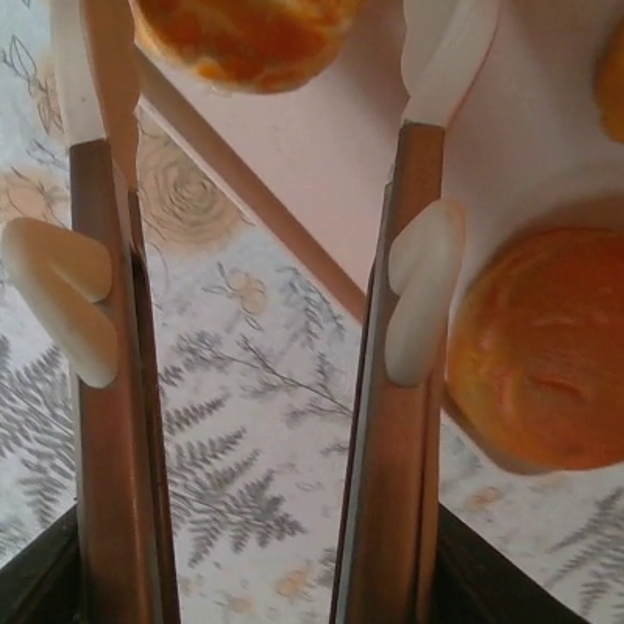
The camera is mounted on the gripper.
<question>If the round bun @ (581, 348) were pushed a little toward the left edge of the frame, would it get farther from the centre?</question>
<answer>no</answer>
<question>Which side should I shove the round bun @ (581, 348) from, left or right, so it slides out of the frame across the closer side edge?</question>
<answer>left</answer>
